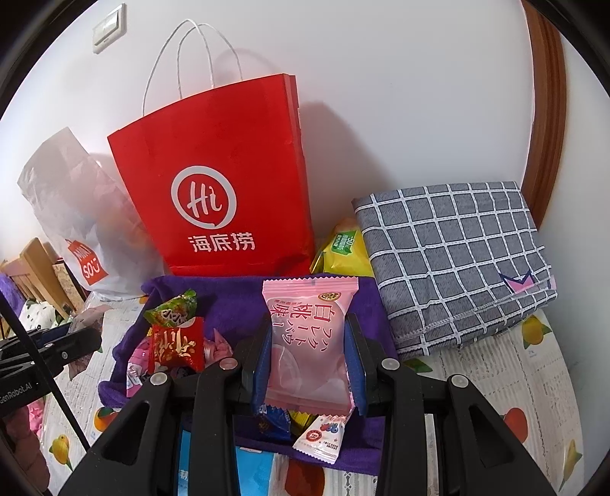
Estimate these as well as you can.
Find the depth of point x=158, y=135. 18.6 cm
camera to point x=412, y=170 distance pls 34.3 cm
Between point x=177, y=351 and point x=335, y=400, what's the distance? 16.2 cm
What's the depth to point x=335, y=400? 9.5 cm
